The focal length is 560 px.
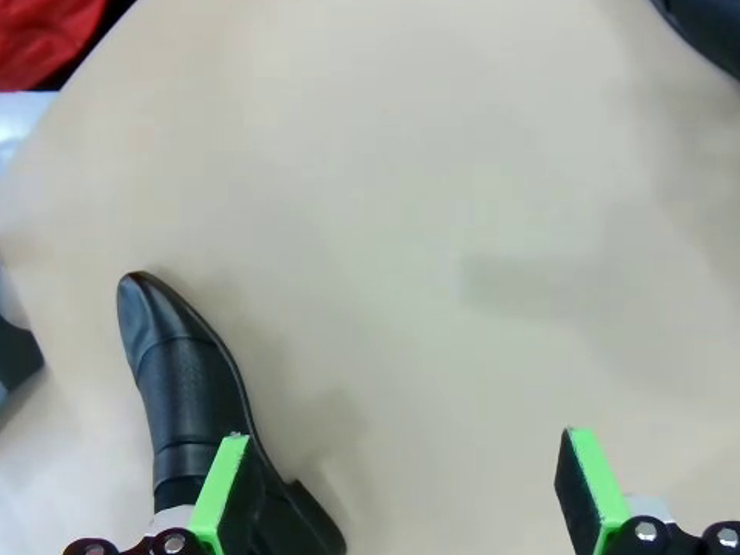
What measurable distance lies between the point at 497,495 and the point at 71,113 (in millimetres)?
469

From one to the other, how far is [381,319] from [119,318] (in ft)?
0.69

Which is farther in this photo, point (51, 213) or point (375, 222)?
point (51, 213)

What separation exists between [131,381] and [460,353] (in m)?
0.28

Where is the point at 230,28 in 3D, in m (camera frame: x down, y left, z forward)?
(-0.183, 0.104, 0.377)

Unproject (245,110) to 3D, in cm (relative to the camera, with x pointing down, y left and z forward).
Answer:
(-11.8, 8.9, 37.9)

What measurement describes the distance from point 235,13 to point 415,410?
1.022 ft

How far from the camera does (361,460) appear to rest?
14.80 inches

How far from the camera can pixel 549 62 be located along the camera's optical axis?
30.5 centimetres

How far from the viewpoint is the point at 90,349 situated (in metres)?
0.46

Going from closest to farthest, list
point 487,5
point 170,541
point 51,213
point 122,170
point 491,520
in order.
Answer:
1. point 170,541
2. point 487,5
3. point 491,520
4. point 122,170
5. point 51,213

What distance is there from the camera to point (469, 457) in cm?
34.8

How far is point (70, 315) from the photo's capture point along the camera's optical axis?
18.32 inches

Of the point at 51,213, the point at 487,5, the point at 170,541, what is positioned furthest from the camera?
the point at 51,213

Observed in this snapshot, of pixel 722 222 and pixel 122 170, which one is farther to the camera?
pixel 122 170

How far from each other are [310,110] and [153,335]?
0.634ft

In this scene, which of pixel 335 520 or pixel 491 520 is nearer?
pixel 491 520

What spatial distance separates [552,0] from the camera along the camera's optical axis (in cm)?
29.9

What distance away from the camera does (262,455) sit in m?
0.40

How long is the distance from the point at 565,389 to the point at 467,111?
7.07 inches

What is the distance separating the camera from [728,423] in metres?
0.29

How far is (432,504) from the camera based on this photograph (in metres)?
0.36

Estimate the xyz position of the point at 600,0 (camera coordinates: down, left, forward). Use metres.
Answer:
(-0.168, -0.137, 0.289)
